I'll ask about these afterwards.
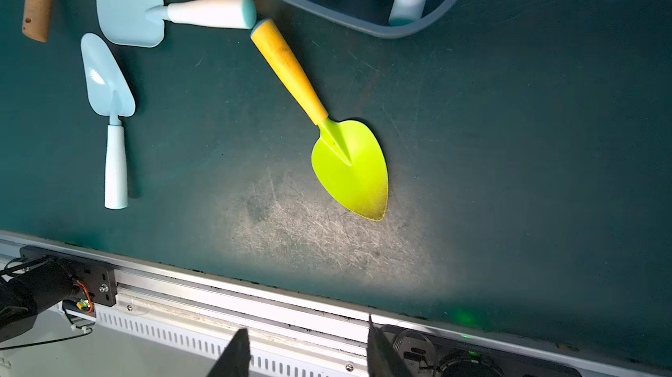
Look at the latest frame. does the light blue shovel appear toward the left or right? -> left
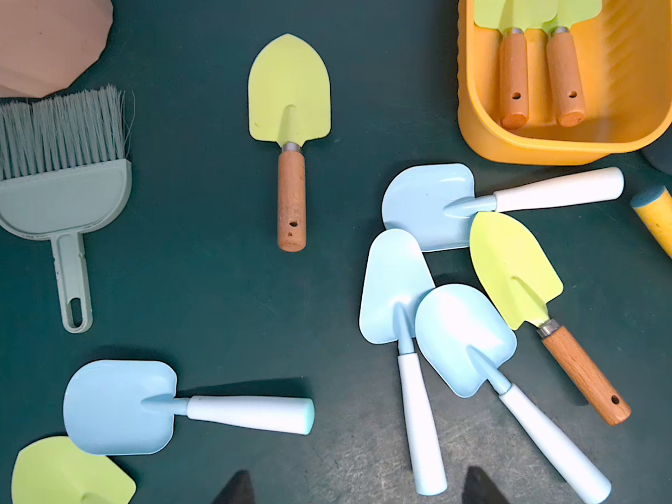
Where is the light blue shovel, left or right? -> right
